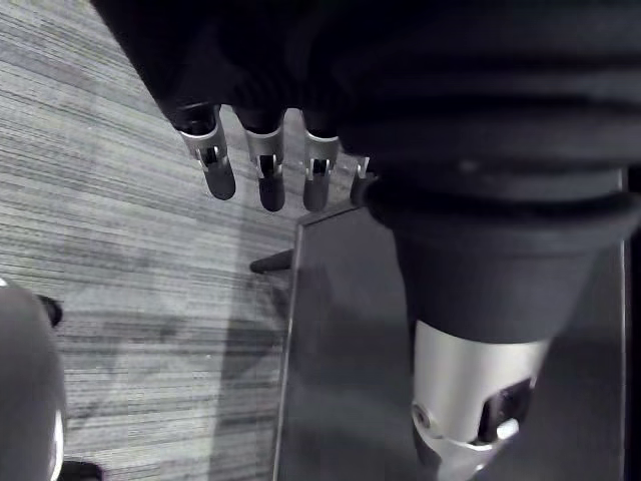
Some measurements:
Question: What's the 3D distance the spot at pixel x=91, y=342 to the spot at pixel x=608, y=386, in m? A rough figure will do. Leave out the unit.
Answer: 0.63

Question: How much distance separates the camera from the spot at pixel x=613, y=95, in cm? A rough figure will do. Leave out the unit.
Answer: 5

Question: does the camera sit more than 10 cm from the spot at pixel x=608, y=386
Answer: yes

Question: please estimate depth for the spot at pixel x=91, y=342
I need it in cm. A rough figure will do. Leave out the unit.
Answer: 49

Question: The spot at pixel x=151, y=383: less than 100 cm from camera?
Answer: yes

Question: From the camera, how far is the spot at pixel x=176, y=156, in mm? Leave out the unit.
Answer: 568

